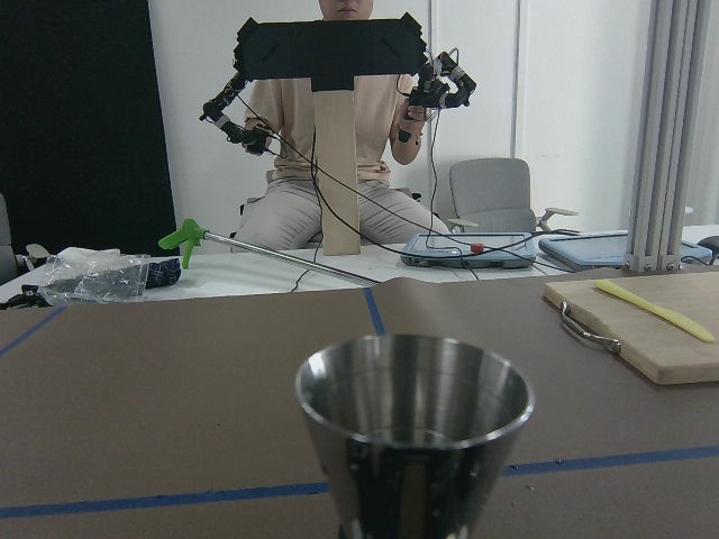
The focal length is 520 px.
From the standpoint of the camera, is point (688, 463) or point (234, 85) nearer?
point (688, 463)

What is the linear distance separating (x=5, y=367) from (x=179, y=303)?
0.211 m

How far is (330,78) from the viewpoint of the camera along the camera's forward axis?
47.50 inches

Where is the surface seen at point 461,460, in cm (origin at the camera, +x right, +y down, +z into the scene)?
(3.7, 6.9, 19.0)

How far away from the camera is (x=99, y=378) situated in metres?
0.487

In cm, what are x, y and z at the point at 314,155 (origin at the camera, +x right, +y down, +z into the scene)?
(-11.4, -28.8, 128.6)

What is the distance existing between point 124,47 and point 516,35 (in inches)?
70.06

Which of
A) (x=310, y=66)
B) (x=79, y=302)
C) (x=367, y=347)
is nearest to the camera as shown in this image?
(x=367, y=347)

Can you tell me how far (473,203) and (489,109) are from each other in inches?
19.22

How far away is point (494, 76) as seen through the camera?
2534mm

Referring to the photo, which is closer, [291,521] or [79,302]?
[291,521]

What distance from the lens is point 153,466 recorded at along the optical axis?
35.7 centimetres

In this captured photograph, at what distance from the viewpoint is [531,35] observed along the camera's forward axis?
2.493 meters

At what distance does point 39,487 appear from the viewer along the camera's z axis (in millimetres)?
339

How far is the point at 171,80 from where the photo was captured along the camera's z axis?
92.27 inches

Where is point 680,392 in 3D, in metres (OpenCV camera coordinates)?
(0.257, 0.096, 0.418)

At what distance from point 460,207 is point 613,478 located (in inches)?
87.86

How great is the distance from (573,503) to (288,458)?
18.2 cm

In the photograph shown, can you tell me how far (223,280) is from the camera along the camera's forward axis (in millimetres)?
1154

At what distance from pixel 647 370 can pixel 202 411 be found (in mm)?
371

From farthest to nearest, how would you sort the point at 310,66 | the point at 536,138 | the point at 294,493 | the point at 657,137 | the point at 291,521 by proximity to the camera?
the point at 536,138 → the point at 310,66 → the point at 657,137 → the point at 294,493 → the point at 291,521

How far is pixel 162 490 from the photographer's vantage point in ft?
1.090
